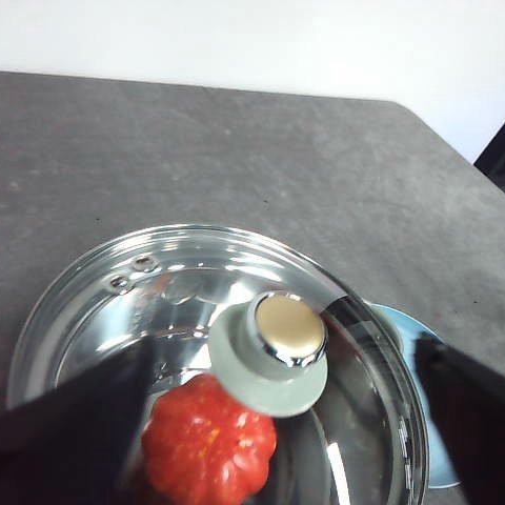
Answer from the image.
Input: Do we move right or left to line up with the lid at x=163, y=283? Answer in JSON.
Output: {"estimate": "left"}
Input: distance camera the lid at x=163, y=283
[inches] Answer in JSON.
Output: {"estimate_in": 12.7}
